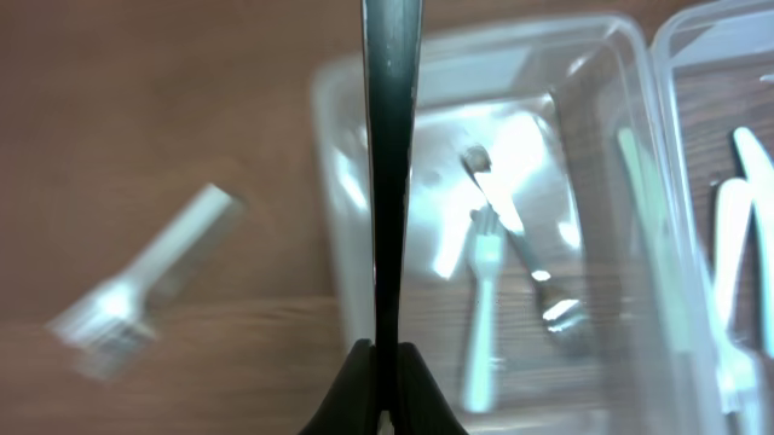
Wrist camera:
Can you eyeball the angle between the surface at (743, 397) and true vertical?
about 81 degrees

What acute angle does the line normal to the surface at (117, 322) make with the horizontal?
about 90 degrees

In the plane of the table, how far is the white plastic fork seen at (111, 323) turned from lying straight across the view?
about 40 degrees

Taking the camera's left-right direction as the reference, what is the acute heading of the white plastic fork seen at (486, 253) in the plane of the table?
about 87 degrees

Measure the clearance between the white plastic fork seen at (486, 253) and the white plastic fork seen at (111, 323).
about 19.2 cm

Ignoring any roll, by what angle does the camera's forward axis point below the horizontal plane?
about 86 degrees

